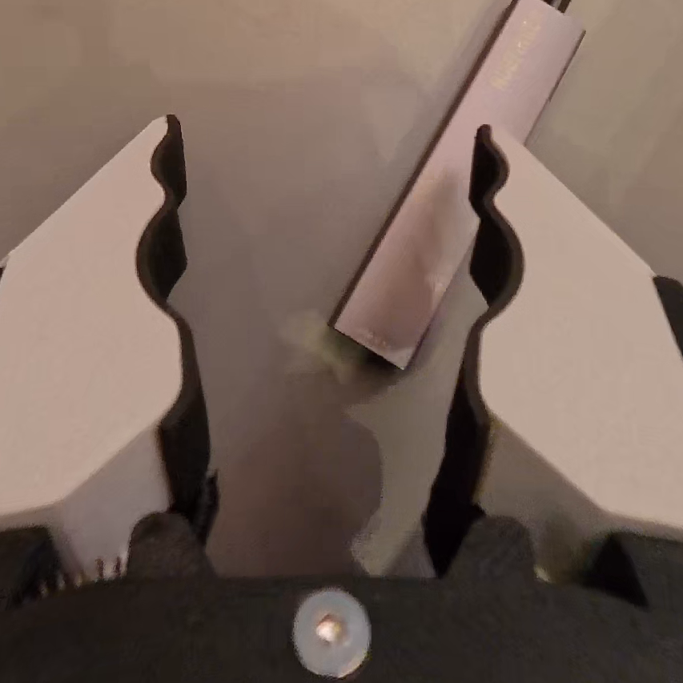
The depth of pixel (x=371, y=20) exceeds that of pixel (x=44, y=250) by 6.8 cm.
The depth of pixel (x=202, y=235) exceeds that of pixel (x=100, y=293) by 7.2 cm.
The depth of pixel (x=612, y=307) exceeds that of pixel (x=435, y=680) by 3.2 cm.
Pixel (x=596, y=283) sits 9.0 cm from the camera.
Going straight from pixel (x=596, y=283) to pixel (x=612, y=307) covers 0.5 cm.
